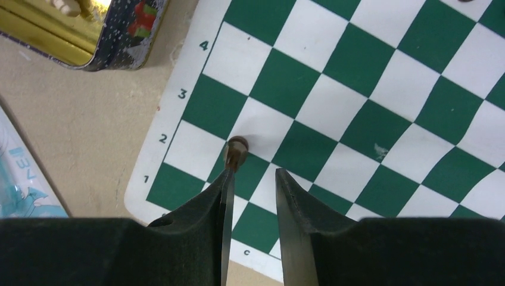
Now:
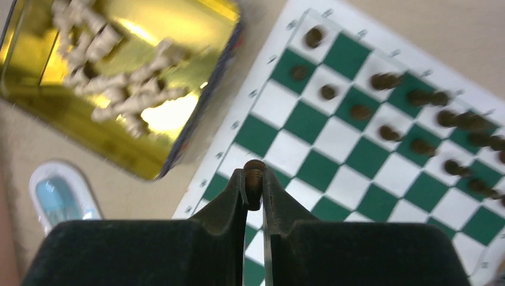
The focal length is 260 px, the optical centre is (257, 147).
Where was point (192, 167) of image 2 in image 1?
[164, 70]
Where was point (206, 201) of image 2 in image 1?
[189, 122]
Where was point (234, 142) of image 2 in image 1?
[225, 23]
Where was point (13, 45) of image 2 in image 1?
out of view
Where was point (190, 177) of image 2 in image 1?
[161, 86]
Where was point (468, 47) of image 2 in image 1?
out of view
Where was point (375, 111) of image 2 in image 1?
out of view
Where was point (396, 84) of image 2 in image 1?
out of view
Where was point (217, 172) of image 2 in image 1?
[203, 74]
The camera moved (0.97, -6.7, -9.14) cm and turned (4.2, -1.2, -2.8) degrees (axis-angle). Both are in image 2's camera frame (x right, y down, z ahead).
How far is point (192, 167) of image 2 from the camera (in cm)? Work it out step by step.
Same point in image 1: (164, 70)
Lens distortion: small
Without the rotation = (164, 70) rotated by (-4.2, 1.2, 2.8) degrees = (175, 87)
Parallax in y = 87 - 167 = -80 px
Pixels from centre = 87 - 147 = -60 px
Depth = (focal length × move down - pixels from centre × move ahead) / parallax = (260 × (-6.7) - (-60) × (-9.14)) / (-80) = (-1742 - 548.4) / (-80) = -2290.4 / (-80) = 28.6 cm
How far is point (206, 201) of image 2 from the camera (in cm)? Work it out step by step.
Same point in image 1: (189, 122)
Lens distortion: small
Without the rotation = (189, 122) rotated by (-4.2, 1.2, 2.8) degrees = (196, 138)
Parallax in y = 138 - 201 = -63 px
Pixels from centre = 138 - 147 = -9 px
Depth = (focal length × move down - pixels from centre × move ahead) / parallax = (260 × (-6.7) - (-9) × (-9.14)) / (-63) = (-1742 - 82.26) / (-63) = -1824.26 / (-63) = 29.0 cm
